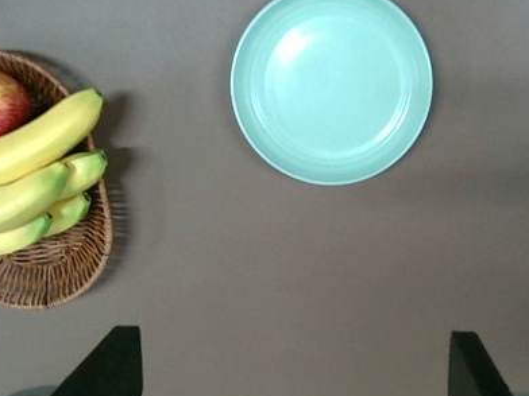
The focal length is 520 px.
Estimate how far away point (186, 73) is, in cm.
53.7
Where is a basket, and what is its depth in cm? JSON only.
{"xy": [45, 275], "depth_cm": 57.7}
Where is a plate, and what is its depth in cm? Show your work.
Pixel: (332, 73)
Edges: (231, 83), (432, 83)
Apparent size = 432 - 231 = 201 px
Physical size ~ 19.8 cm
Depth = focal length * physical size / apparent size = 520 * 19.8 / 201 = 51.2 cm
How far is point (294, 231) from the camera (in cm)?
57.4
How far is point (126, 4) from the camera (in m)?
0.52
